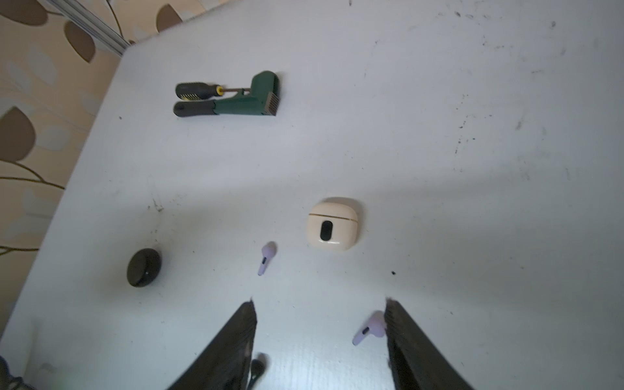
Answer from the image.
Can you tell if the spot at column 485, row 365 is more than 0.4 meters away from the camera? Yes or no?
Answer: No
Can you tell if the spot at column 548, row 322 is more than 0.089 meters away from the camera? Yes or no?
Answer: Yes
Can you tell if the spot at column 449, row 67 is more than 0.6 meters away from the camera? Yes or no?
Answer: No
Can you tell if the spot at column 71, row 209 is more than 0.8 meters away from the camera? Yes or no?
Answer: No
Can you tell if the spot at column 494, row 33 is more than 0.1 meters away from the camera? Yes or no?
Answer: Yes
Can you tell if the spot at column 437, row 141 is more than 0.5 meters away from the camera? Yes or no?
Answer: No
